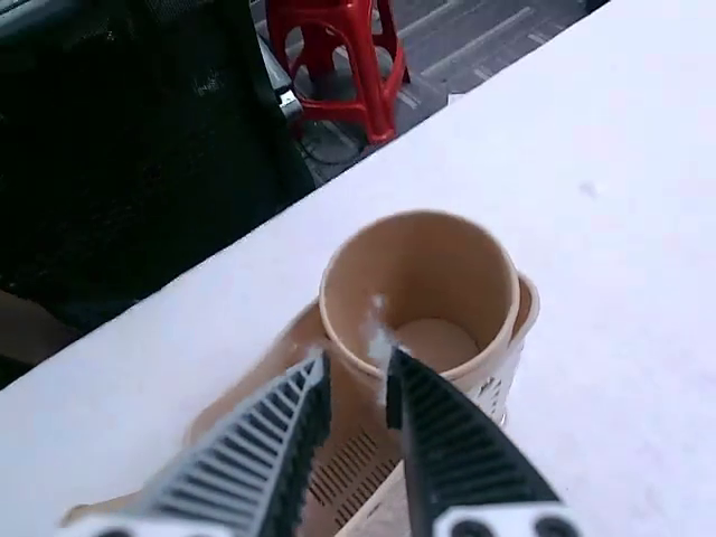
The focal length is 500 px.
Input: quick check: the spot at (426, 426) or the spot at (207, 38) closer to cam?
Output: The spot at (426, 426) is nearer.
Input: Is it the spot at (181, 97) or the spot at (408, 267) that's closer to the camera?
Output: The nearer one is the spot at (408, 267).
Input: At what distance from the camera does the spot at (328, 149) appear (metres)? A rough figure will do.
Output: It's about 1.55 m away.
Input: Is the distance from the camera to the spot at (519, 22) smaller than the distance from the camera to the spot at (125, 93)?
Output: no
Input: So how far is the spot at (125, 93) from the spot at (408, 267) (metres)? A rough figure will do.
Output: Roughly 0.46 m in a straight line.
